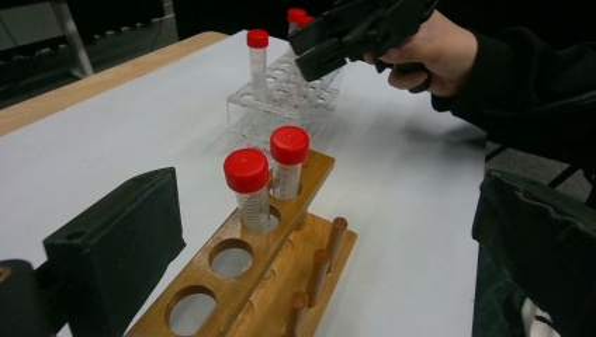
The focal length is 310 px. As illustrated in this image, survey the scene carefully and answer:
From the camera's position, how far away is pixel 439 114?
45.6 cm

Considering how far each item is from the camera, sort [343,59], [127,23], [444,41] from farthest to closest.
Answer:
[127,23]
[444,41]
[343,59]

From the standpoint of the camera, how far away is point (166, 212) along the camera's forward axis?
0.258ft

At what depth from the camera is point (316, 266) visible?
178 mm

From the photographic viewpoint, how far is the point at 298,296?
0.518 ft

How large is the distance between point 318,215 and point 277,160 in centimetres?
14.1

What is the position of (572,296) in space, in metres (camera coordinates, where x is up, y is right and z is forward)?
(-0.026, 0.056, 0.061)

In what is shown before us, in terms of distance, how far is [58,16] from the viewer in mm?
1419

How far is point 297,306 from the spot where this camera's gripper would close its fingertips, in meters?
0.074

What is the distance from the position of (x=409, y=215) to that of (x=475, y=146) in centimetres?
17.7

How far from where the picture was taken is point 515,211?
0.074 meters

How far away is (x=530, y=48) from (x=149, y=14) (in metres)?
2.637

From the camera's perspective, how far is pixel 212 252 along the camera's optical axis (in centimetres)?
15.9

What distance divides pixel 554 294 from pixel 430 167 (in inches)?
12.43

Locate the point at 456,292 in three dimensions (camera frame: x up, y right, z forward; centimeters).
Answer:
(-10.0, 12.8, 24.5)

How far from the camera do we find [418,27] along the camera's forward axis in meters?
0.259

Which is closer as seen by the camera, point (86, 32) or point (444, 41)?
point (444, 41)

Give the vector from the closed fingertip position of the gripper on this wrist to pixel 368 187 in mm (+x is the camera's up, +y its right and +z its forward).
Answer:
(-12, 67, 215)

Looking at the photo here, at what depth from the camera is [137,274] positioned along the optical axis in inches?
2.73

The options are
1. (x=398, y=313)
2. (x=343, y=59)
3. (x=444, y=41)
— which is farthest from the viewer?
(x=444, y=41)

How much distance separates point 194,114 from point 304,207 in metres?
0.276

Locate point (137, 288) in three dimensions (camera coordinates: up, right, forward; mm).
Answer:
(-28, -37, 70)

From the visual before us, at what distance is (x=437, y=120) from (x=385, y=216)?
0.222 meters

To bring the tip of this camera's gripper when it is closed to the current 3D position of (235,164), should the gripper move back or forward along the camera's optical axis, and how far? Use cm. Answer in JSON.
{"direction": "forward", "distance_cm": 2.7}

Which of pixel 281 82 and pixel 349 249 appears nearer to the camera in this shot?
pixel 349 249

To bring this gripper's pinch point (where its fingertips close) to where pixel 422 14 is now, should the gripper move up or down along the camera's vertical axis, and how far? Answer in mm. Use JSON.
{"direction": "up", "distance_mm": 137}

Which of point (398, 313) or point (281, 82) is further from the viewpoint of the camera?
point (281, 82)
